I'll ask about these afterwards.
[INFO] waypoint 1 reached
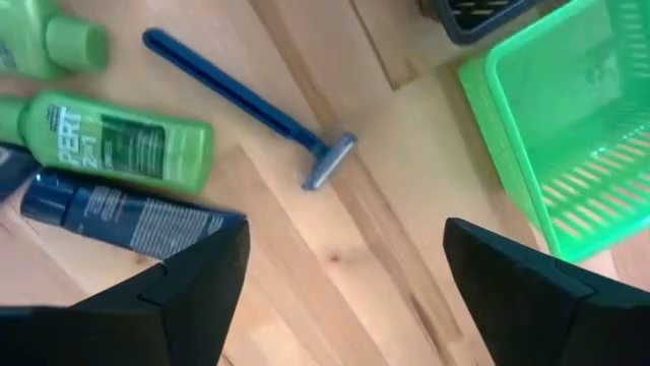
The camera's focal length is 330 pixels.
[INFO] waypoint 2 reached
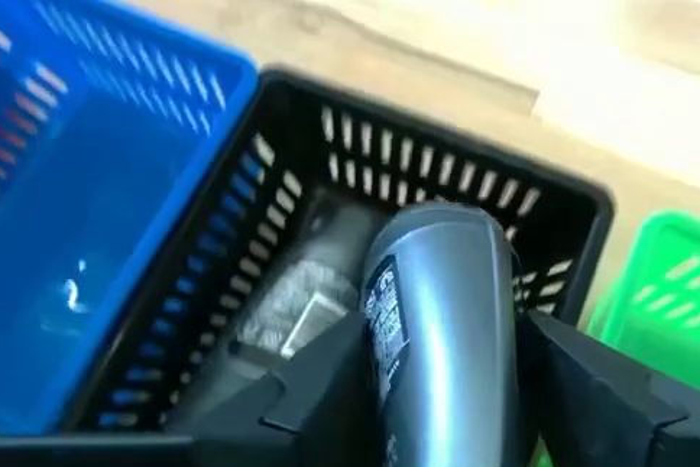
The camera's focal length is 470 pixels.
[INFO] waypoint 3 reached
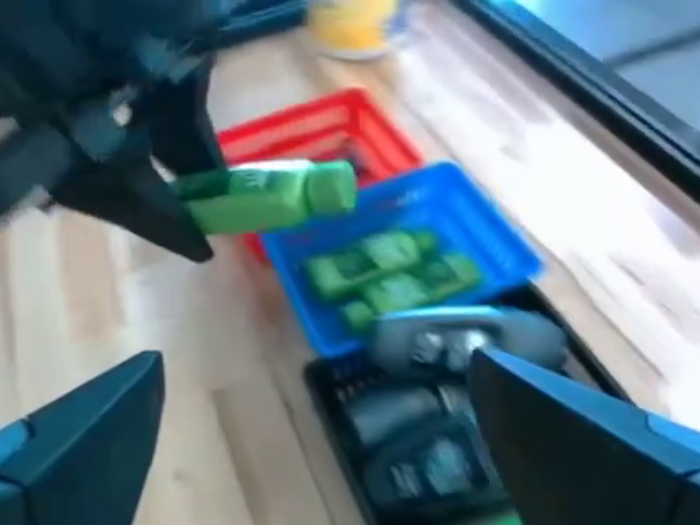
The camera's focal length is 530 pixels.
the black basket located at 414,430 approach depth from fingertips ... 15 centimeters
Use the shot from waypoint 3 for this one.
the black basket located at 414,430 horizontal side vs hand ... right
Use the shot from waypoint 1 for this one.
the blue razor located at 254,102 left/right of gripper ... left
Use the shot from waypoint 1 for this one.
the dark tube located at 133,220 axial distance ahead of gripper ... 6 centimeters
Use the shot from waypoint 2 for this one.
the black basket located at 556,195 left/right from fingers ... right 3 centimeters
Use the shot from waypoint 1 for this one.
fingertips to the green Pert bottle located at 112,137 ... 12 centimeters
